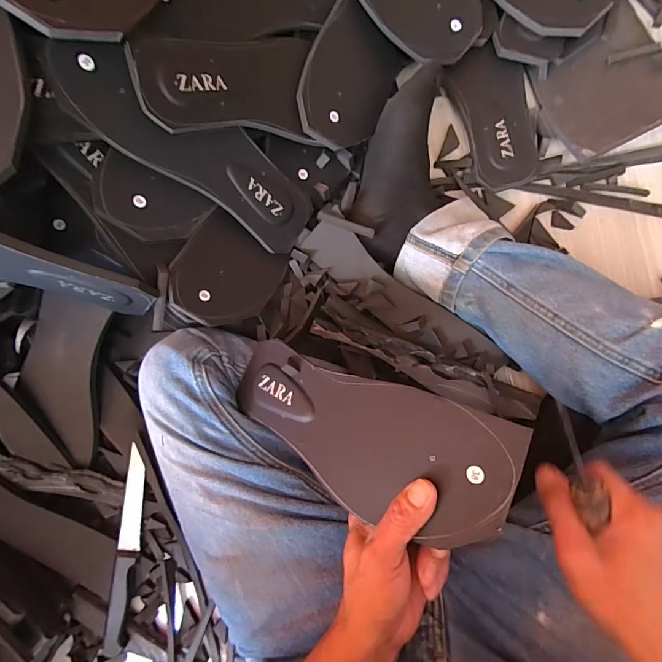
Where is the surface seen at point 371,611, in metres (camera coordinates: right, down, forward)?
(0.027, 0.182, 0.252)

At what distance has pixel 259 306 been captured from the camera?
1.403 feet

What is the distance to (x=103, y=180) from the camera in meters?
0.345

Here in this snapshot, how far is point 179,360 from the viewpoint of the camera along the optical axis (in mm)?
360

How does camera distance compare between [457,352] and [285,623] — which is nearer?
[285,623]

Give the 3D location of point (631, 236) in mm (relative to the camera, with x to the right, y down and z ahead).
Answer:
(354, -112, 457)

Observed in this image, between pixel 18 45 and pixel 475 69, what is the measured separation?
446 mm

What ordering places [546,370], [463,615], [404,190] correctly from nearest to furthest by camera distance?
[463,615], [546,370], [404,190]

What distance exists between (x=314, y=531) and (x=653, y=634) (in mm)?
239

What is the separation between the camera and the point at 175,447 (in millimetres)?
360

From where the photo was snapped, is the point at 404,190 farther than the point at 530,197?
No

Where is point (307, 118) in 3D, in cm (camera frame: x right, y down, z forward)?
(-2.5, -22.3, 40.7)

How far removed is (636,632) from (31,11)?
0.562 meters

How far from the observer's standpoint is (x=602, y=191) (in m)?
0.461

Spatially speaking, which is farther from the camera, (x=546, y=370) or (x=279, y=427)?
(x=546, y=370)

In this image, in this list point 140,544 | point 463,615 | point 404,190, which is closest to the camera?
point 463,615

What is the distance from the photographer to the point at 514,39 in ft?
1.468

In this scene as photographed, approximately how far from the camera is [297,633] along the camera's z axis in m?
0.344

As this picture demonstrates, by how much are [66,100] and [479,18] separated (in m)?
0.432

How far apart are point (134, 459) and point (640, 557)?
479mm

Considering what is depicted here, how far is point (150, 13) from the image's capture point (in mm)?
327

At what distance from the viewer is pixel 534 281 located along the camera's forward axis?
1.238 feet

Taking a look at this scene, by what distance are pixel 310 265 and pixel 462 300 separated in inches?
6.85
